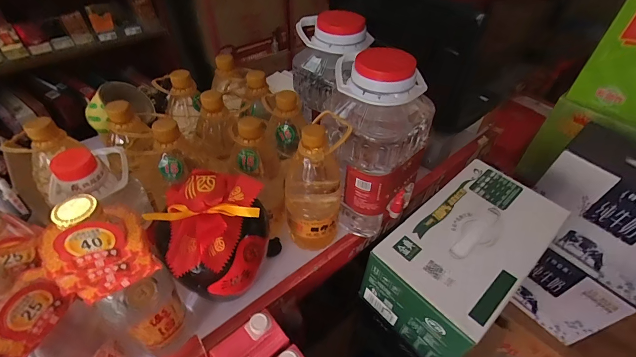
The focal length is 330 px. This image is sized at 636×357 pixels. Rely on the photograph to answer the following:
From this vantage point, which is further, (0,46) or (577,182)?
(0,46)

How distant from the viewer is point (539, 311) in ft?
2.61

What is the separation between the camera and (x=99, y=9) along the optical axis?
1041mm

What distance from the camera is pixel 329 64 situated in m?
0.57

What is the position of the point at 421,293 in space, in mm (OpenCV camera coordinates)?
(129, 143, 405)

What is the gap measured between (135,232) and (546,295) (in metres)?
0.87

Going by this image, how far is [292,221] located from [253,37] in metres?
1.25

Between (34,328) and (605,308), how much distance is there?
0.93m

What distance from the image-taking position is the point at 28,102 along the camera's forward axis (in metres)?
1.08

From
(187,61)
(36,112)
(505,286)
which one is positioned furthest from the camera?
(187,61)

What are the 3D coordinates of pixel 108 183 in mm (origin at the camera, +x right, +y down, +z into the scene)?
(-260, 6, 404)

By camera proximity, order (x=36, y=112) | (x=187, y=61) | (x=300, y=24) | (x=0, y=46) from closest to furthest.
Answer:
(x=300, y=24), (x=0, y=46), (x=36, y=112), (x=187, y=61)

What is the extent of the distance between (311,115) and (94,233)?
0.42 m

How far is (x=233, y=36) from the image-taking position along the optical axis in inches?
57.80

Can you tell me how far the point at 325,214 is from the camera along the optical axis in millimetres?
502

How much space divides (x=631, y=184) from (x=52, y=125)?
2.956 ft

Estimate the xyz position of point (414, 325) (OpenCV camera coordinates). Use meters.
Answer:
(0.133, 0.203, 0.448)

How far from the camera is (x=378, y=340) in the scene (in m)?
0.67

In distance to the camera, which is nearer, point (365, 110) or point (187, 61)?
point (365, 110)

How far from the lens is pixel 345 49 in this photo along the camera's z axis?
0.54 meters

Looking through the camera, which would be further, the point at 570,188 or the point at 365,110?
the point at 570,188

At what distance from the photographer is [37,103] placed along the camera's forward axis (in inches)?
42.01

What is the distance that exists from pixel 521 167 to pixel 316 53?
749 mm
